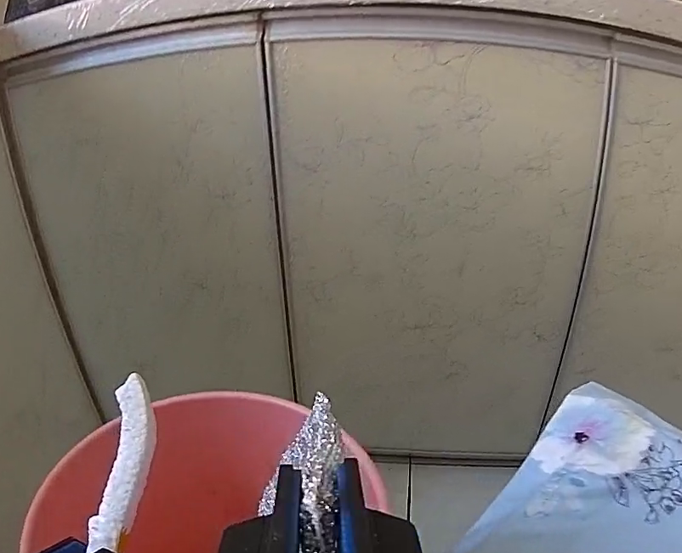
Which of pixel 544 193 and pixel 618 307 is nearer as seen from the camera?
pixel 544 193

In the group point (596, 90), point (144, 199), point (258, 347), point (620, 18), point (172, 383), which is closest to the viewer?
point (620, 18)

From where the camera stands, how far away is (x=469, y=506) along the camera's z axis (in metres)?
0.79

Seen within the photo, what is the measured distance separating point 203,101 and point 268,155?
0.10 m

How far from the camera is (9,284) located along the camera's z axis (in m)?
0.65

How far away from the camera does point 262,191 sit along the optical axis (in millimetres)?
643

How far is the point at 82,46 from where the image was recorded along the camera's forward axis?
558 millimetres

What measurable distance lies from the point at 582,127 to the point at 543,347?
1.040 ft

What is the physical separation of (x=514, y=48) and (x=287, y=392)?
0.59m

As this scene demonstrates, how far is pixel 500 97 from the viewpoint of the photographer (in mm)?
554

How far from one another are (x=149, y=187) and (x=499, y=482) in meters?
0.73

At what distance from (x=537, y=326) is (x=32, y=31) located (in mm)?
786

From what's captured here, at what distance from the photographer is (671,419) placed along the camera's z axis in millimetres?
751

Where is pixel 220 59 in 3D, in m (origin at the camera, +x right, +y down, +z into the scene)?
(-0.136, -0.257, 0.564)

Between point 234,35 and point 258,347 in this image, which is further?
point 258,347

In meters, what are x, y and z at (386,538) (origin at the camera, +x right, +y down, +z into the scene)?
(0.009, 0.050, 0.092)

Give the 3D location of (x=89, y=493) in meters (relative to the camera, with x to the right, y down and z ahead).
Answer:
(-0.173, 0.146, 0.307)

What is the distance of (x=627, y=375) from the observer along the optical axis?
28.21 inches

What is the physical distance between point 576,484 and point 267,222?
1.609 ft

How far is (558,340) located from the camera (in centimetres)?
70.1

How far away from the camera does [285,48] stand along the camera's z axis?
553 mm

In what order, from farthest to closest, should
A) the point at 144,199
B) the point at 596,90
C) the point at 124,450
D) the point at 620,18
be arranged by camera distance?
the point at 144,199 → the point at 596,90 → the point at 620,18 → the point at 124,450

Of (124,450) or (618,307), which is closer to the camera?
(124,450)
